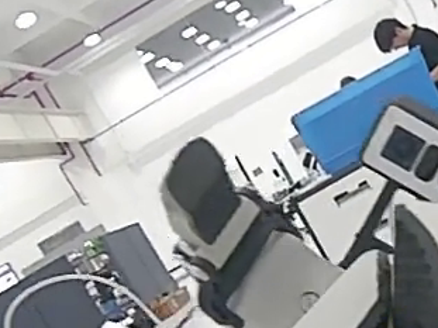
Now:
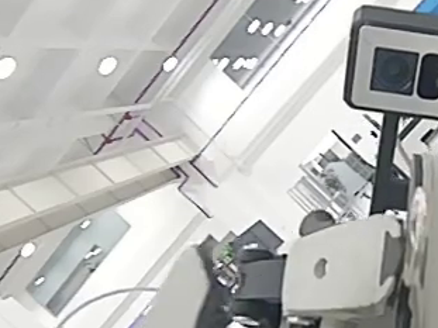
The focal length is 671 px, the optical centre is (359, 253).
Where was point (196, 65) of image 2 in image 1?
[118, 50]
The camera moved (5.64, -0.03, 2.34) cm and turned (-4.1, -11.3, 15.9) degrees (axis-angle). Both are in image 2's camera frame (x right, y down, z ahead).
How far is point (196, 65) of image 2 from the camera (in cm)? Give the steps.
Match in image 1: (118, 50)
Lens distortion: too large to triangulate
Depth ≈ 626.8 cm
